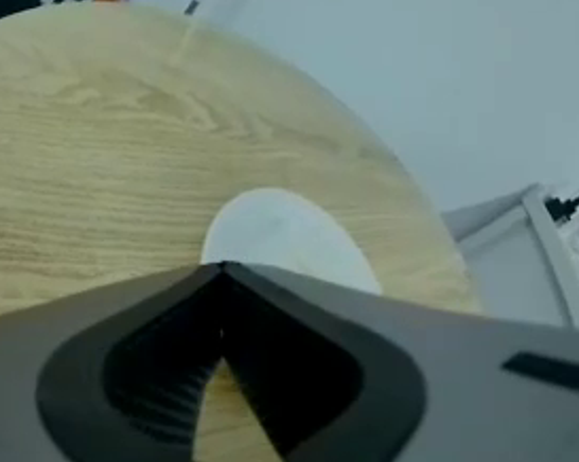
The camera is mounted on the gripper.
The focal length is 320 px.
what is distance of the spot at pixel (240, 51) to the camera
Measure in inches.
Roughly 13.7 inches from the viewpoint.

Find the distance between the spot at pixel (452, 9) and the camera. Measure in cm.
56.1 centimetres.

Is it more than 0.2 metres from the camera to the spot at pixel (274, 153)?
yes

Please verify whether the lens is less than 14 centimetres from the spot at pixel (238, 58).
no

